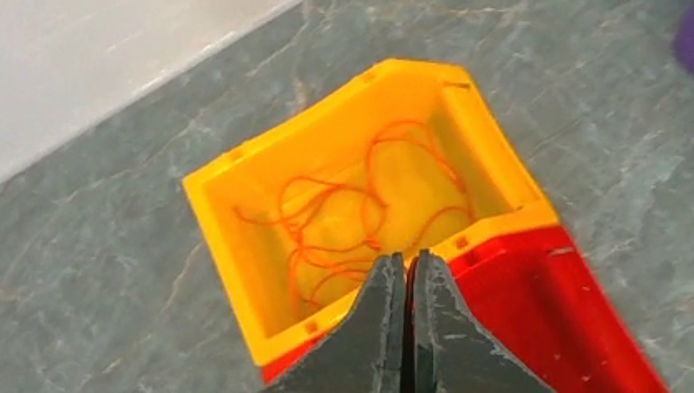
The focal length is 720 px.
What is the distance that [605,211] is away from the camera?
0.428 meters

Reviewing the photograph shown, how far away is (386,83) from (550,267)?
140 mm

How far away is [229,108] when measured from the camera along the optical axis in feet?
1.711

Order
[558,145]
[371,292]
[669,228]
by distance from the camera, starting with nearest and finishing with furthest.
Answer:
[371,292]
[669,228]
[558,145]

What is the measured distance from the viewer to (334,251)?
18.23 inches

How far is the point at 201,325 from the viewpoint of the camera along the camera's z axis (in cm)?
47.8

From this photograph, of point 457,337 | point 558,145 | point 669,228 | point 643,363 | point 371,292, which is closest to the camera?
point 457,337

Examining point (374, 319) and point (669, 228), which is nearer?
point (374, 319)

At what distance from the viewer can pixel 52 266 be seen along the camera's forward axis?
52.2cm

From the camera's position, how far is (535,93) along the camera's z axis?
0.463 m

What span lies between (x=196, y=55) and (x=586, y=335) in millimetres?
344

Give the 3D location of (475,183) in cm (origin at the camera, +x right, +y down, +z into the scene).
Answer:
(7.8, -0.8, 42.8)

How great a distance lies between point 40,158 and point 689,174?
0.456 meters

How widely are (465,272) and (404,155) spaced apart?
0.409ft

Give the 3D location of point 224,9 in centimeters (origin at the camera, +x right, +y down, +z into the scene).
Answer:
(-8.6, -13.4, 51.8)

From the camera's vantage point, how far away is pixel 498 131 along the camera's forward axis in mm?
426

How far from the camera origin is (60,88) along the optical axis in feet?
1.680

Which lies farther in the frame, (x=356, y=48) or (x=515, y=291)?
(x=356, y=48)

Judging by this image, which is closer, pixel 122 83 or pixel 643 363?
pixel 643 363

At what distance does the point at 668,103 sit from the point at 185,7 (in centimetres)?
32.9

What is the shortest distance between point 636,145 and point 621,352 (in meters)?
0.141

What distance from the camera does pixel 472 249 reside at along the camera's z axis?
14.29 inches

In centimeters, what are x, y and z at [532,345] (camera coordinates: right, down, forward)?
(10.9, 8.8, 41.3)
